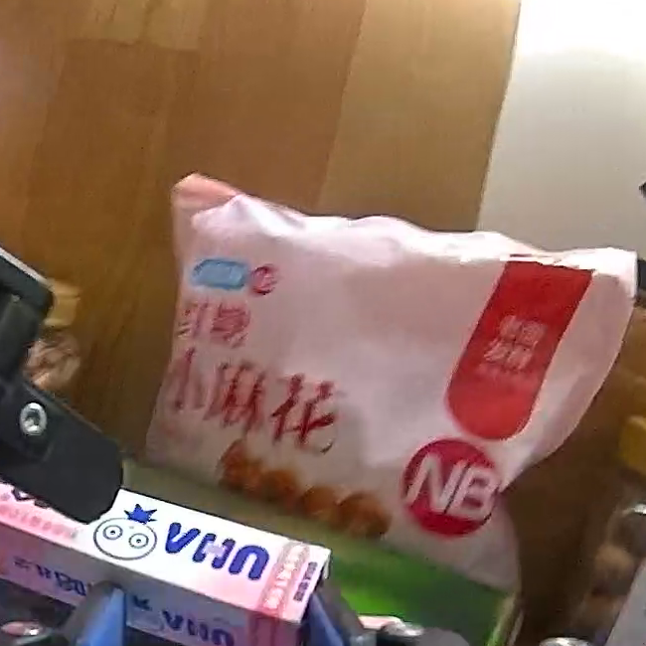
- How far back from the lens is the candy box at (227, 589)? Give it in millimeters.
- It's roughly 133 mm from the lens.
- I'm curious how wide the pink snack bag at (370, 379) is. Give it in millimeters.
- 200 mm, roughly.
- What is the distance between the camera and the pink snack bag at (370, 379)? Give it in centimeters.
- Approximately 32.3 cm.
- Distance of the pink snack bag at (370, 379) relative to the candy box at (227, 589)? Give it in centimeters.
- About 20.8 cm.
